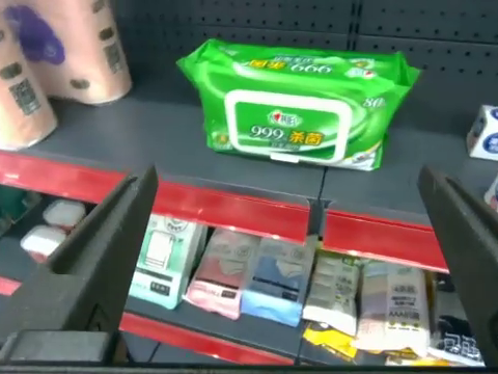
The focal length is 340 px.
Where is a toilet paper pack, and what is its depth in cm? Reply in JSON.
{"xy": [277, 282], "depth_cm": 66.7}
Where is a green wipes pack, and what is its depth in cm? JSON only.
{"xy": [300, 104], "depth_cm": 30.3}
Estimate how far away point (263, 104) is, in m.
0.312
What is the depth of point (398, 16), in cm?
45.6
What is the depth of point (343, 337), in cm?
62.2
